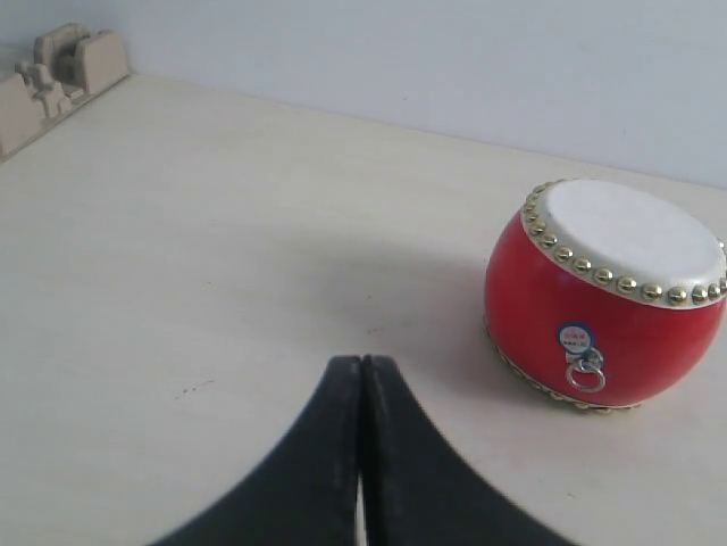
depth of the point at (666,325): 0.30 m
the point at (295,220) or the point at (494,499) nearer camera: The point at (494,499)
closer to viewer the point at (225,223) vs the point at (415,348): The point at (415,348)
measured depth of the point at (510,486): 0.30 m
